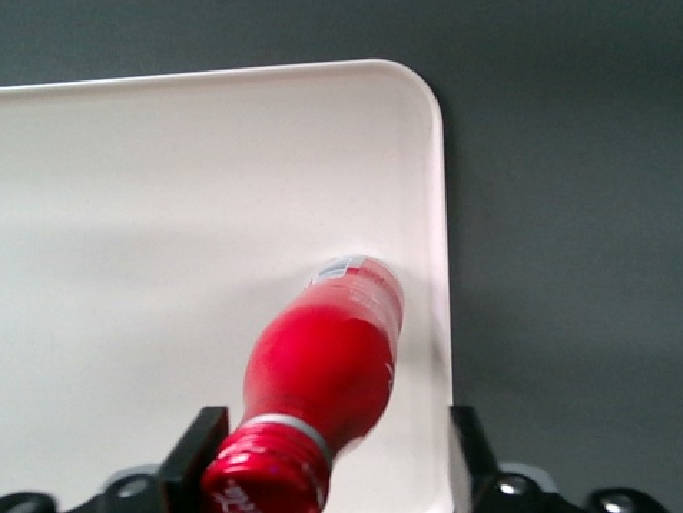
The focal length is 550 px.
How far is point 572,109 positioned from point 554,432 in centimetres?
17.6

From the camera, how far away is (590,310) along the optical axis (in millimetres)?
291

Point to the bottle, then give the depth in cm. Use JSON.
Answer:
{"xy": [331, 368], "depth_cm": 14.8}

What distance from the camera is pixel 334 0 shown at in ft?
0.917

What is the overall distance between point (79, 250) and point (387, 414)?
7.72 inches

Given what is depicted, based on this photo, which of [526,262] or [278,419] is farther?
[526,262]

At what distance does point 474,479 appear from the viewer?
10.8 cm

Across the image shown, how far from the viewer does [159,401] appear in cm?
32.5

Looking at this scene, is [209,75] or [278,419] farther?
[209,75]

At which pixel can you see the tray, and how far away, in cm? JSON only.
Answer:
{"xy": [116, 255], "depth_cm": 31.3}

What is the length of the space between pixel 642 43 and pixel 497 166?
0.308 feet

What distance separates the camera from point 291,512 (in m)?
0.111

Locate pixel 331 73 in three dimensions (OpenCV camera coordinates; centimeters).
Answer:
(-0.5, -9.5, 28.5)

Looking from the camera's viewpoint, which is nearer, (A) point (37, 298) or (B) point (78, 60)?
(B) point (78, 60)

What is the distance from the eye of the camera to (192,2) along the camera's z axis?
0.287 metres

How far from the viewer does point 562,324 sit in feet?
0.965

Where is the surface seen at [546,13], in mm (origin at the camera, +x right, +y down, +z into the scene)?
(103, -123, 269)

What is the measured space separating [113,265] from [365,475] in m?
0.186

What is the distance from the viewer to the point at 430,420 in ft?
1.015
